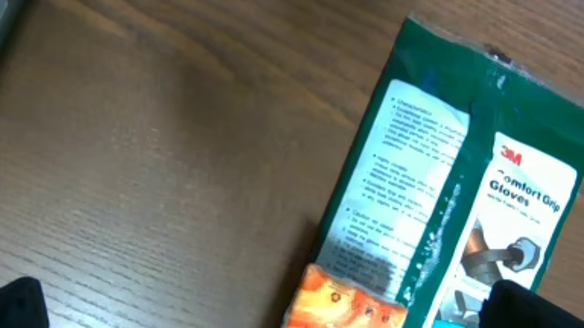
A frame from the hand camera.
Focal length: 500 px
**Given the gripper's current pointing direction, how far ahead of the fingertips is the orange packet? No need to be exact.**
10 cm

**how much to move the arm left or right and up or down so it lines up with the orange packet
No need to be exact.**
Right 4 cm, down 11 cm

